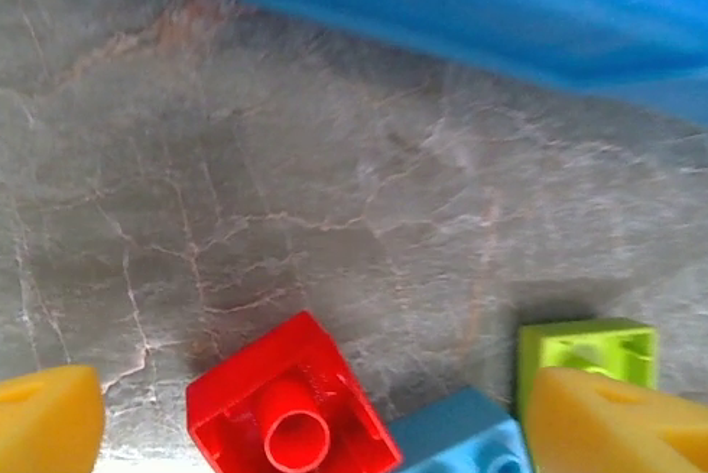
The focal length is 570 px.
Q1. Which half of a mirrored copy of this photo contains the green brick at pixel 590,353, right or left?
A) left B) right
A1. A) left

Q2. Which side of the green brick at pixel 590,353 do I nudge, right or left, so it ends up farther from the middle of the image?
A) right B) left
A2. B) left

